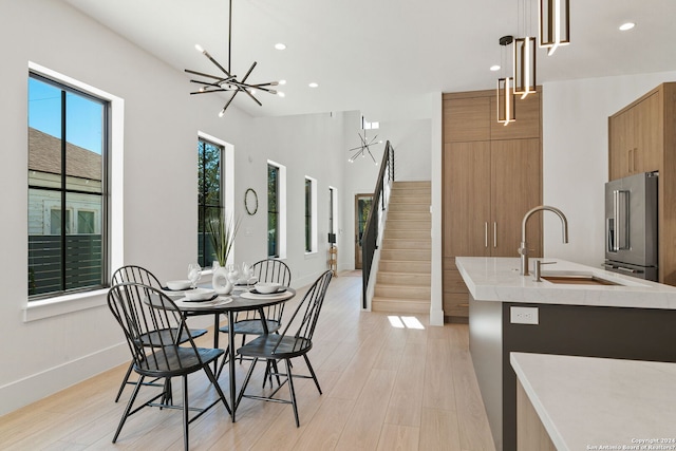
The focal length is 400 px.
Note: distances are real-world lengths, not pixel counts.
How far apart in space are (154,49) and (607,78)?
5129 millimetres

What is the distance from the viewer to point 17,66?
2848mm

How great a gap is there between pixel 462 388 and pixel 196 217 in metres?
3.54

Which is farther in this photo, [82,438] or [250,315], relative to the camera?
[250,315]

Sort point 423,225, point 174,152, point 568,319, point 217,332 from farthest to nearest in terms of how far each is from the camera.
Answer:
point 423,225 → point 174,152 → point 217,332 → point 568,319

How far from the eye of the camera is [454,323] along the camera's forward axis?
17.4 feet

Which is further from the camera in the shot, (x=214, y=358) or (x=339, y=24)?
(x=339, y=24)

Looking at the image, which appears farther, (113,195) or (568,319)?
(113,195)

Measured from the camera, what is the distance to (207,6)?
3238mm

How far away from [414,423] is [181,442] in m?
1.44

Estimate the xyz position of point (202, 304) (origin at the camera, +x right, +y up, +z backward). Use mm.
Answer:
(-856, -499, -2512)

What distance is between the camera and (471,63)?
173 inches

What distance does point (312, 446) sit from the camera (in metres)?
2.29

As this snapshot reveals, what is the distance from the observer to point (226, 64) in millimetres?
4453

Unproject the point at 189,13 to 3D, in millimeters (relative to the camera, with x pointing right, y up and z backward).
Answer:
(-1244, 1780, -3340)

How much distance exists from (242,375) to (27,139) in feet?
8.06

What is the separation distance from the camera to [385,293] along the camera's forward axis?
6.23 metres

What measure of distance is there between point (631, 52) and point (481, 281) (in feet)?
11.8

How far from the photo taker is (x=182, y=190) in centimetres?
463

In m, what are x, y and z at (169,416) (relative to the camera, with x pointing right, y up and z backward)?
(-1.12, -1.27, -2.65)

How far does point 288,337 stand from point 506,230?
11.1ft

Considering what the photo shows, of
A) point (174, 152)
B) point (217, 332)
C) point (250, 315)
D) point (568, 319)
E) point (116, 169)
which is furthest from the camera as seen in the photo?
point (250, 315)

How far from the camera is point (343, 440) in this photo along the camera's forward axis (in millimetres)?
2346
